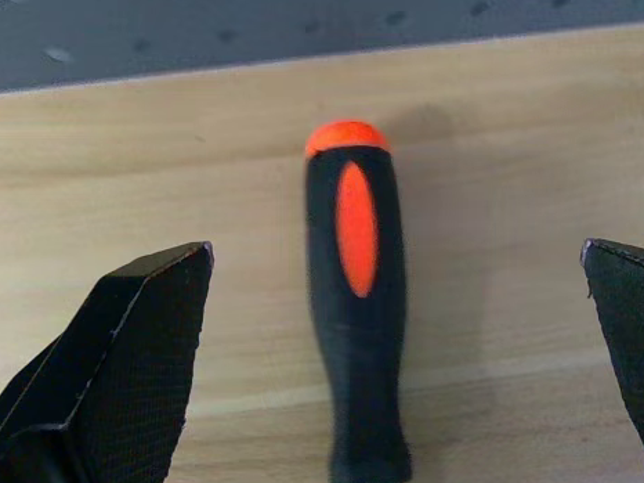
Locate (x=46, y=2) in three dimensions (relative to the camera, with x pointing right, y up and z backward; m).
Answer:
(-0.076, 0.066, -0.149)

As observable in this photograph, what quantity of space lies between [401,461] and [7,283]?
0.119 metres

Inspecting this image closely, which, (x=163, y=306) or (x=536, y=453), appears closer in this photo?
(x=163, y=306)

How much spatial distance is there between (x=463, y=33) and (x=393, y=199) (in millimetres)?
74

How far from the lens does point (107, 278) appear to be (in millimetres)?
79

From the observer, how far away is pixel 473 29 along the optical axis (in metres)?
0.173

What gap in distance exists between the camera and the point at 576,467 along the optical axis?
0.435 ft

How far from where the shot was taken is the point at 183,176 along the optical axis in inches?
6.39

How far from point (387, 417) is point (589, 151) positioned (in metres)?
0.098

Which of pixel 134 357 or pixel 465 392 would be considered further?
pixel 465 392

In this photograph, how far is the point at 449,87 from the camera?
6.55 inches

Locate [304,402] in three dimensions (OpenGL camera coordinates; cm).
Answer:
(-0.4, -4.1, -14.1)

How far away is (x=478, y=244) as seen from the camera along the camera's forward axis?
0.493ft

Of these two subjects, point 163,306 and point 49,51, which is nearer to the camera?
point 163,306

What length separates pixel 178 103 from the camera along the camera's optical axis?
0.171m

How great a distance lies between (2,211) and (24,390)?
0.122 meters

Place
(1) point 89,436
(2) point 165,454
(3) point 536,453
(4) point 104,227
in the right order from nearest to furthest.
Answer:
(1) point 89,436, (2) point 165,454, (3) point 536,453, (4) point 104,227

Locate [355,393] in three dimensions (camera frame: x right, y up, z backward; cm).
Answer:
(0.8, -3.6, -13.0)

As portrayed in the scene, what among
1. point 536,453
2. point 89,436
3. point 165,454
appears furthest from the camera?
point 536,453

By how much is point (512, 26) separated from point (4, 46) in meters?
0.160

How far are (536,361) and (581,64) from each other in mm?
96

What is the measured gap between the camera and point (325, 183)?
0.455ft

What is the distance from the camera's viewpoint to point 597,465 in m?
0.132
